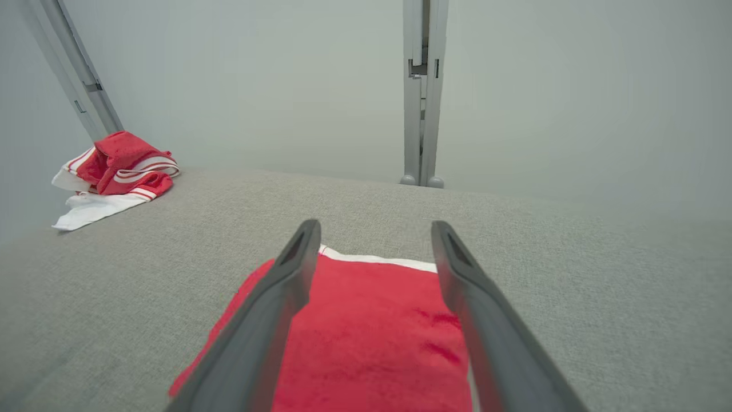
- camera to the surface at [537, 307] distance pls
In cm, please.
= 21.9
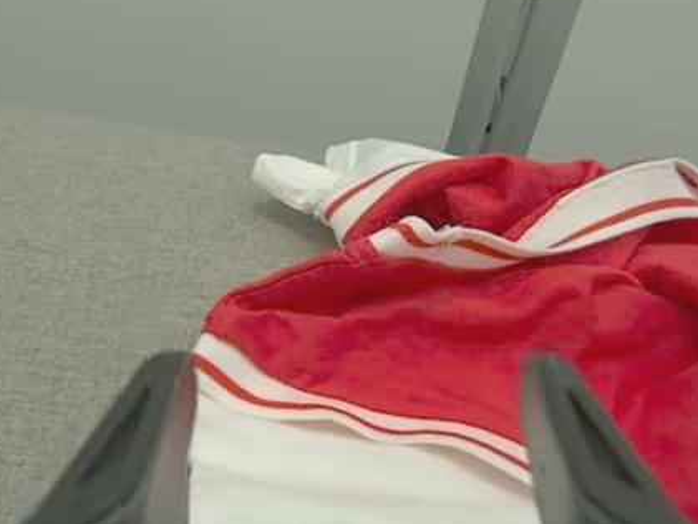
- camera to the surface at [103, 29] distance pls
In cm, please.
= 66.6
